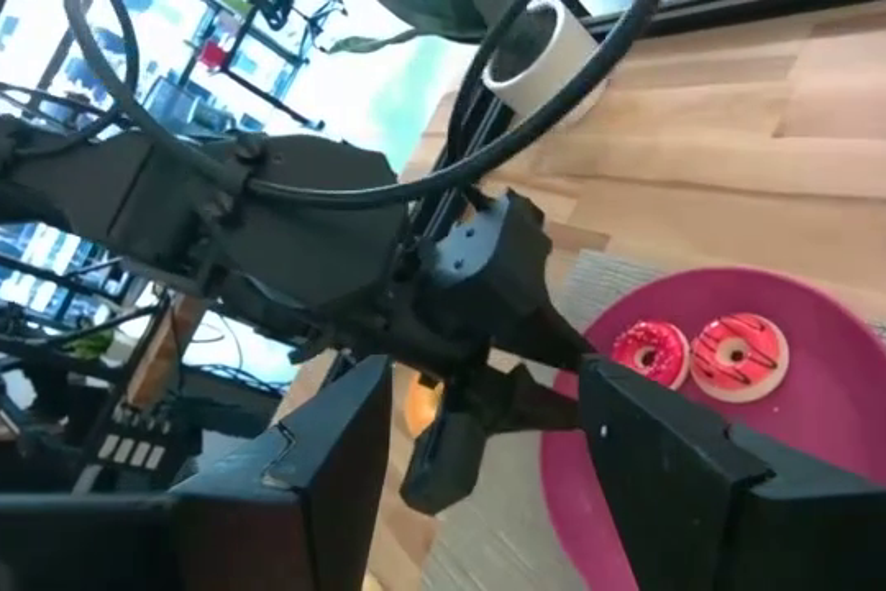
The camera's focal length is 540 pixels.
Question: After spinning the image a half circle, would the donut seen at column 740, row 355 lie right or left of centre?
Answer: left

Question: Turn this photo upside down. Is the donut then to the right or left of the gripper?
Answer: left

